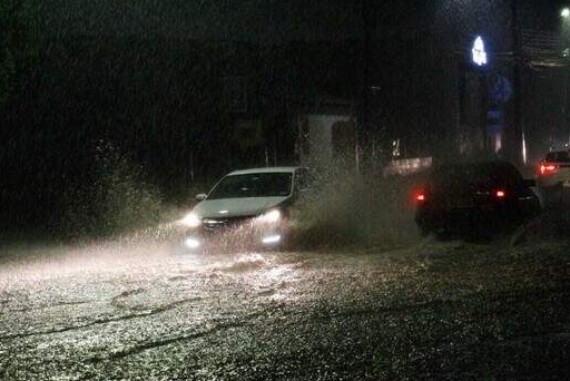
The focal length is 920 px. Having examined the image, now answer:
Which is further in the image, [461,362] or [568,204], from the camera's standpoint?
[568,204]

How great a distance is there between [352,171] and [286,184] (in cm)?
1217

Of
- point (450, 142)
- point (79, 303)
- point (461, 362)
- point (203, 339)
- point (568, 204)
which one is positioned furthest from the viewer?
point (450, 142)

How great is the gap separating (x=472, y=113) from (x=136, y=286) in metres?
44.2

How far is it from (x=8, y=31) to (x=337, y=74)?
73.7 feet

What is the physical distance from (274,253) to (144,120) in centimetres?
1814

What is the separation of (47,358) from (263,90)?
25.9 m

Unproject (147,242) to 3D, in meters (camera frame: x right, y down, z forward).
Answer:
(-2.97, 1.12, 19.84)

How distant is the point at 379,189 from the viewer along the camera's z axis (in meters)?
25.0

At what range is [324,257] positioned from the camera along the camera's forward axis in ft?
49.5

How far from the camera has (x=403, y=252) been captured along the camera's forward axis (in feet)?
51.0

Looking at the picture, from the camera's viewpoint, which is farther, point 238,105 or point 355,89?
point 355,89

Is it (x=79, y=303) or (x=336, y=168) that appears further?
(x=336, y=168)

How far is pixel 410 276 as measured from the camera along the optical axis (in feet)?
40.8

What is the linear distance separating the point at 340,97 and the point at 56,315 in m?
27.4

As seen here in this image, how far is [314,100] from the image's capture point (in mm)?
33774

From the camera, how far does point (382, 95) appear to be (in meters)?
44.5

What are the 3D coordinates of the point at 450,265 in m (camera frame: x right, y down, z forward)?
(2.45, 1.11, 13.58)

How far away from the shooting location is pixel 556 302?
394 inches

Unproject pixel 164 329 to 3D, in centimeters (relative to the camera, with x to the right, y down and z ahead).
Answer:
(-120, 137, 908)

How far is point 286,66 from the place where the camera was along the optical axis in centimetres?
3648

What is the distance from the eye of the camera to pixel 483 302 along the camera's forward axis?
10137 millimetres

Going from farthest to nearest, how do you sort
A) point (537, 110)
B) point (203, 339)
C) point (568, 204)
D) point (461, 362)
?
point (537, 110), point (568, 204), point (203, 339), point (461, 362)
